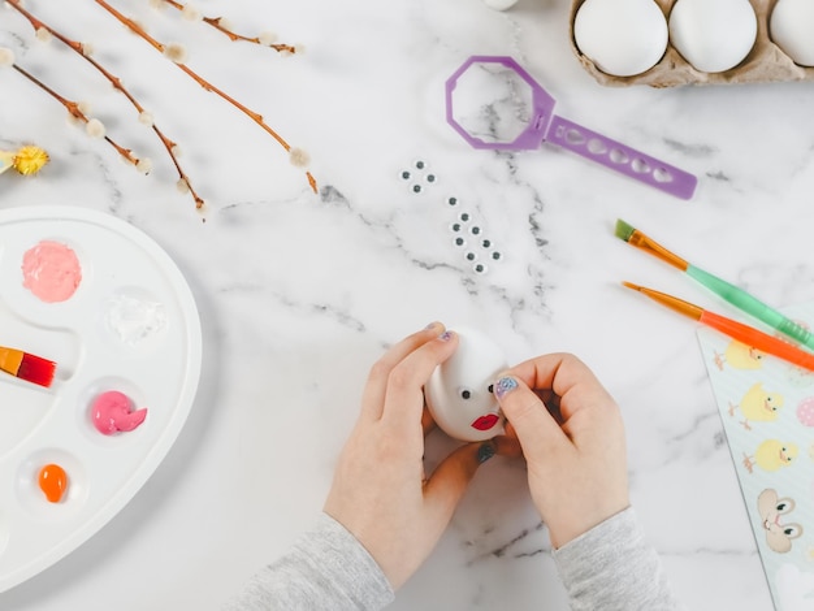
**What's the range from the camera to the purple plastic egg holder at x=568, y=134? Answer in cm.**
About 71.8cm

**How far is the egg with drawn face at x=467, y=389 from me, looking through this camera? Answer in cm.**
About 64.5cm

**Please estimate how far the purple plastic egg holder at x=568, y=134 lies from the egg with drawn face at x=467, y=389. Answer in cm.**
About 15.7cm

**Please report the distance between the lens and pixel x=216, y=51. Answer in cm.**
About 71.9cm

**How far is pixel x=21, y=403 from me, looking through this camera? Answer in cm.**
About 67.2cm

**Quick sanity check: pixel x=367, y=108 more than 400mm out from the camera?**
Yes

